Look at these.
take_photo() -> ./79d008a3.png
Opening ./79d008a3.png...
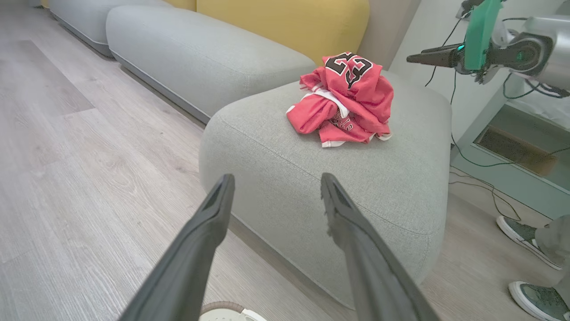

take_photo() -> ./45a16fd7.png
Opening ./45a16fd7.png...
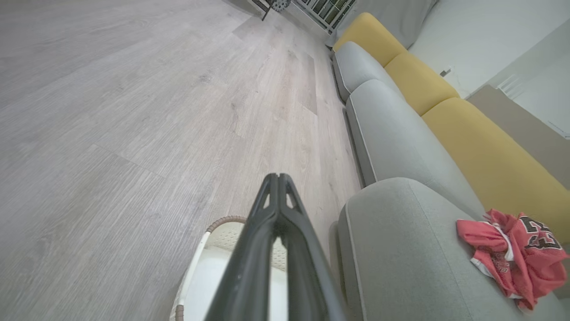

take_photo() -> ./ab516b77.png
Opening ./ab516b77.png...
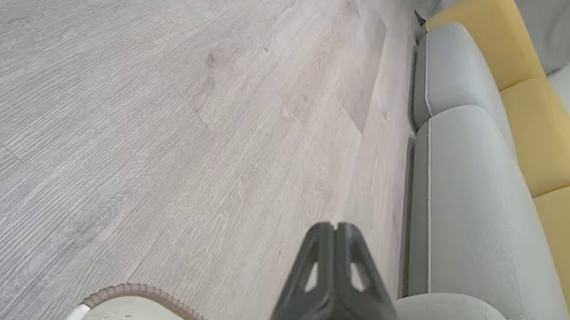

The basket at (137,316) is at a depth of 42.1 centimetres.
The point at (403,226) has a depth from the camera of 138.8 centimetres.
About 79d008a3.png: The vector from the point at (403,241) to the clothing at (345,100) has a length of 27.0 centimetres.
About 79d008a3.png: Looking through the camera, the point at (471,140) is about 117.6 centimetres away.
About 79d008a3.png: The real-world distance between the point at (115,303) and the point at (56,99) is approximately 101.8 centimetres.
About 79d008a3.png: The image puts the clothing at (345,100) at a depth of 43.1 centimetres.
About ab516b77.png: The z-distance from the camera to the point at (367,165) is 135.8 centimetres.
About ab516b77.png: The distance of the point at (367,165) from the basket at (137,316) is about 102.8 centimetres.
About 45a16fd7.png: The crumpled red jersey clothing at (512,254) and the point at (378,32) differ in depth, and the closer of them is the crumpled red jersey clothing at (512,254).
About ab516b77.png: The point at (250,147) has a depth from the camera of 90.4 centimetres.
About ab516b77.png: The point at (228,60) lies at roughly 97.6 centimetres from the camera.
